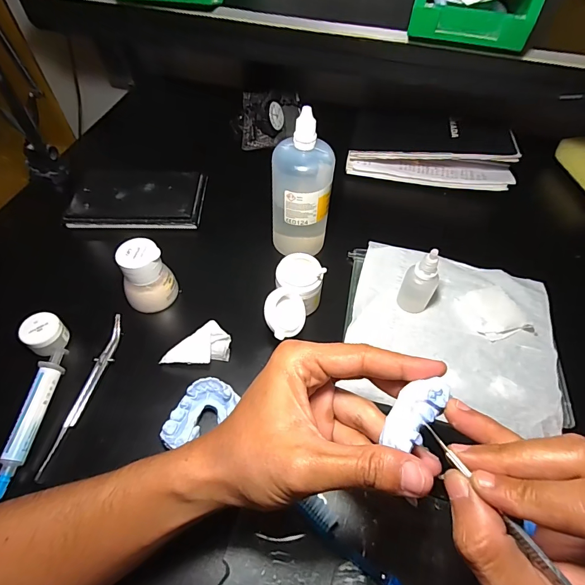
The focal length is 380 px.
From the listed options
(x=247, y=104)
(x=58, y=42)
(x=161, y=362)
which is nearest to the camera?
(x=161, y=362)

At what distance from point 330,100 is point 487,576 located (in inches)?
22.81

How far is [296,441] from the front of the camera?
0.196m

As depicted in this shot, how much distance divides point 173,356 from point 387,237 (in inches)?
13.99

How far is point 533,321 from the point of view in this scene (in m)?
0.375

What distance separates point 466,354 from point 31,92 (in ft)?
1.714

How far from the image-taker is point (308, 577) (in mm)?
254

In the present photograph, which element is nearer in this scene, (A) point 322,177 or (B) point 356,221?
(A) point 322,177

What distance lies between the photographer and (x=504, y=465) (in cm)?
17.3

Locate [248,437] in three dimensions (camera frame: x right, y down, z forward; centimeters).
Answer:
(-2.4, 7.8, 20.4)

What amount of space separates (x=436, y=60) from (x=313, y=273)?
378mm

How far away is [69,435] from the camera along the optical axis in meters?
0.307

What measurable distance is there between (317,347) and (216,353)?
147mm

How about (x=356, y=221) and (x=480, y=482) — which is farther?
(x=356, y=221)

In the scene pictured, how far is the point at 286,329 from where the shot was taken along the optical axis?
33.7cm

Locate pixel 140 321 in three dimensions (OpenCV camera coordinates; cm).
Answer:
(-14.9, 2.8, 37.3)

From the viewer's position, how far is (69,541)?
0.671 feet

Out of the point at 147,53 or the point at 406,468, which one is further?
the point at 147,53

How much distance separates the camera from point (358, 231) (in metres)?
0.562

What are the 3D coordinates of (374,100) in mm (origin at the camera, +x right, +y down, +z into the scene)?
(120, -282, 557)

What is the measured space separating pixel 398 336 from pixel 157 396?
229 millimetres

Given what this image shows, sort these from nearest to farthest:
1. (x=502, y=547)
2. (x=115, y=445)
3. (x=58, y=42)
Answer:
(x=502, y=547) < (x=115, y=445) < (x=58, y=42)

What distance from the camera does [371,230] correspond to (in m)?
0.557
